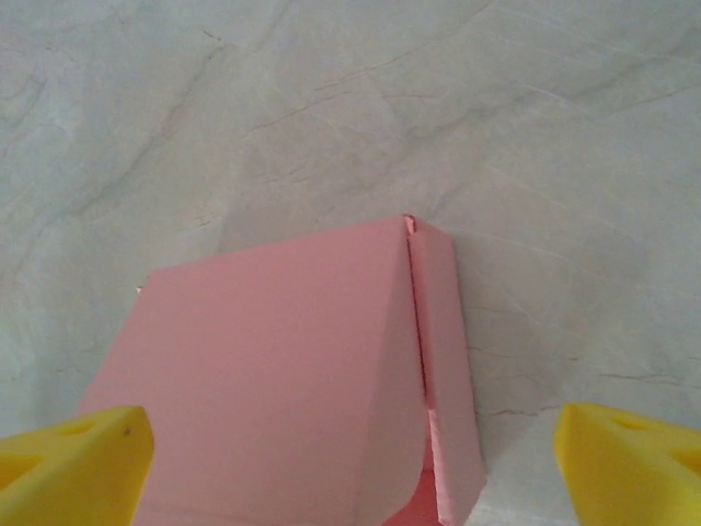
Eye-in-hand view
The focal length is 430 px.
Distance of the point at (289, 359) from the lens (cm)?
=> 13.9cm
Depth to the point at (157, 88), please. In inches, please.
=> 11.1in
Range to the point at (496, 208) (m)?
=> 0.176m
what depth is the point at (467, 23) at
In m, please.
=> 0.183m
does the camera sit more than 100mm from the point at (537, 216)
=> yes
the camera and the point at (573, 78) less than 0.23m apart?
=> yes
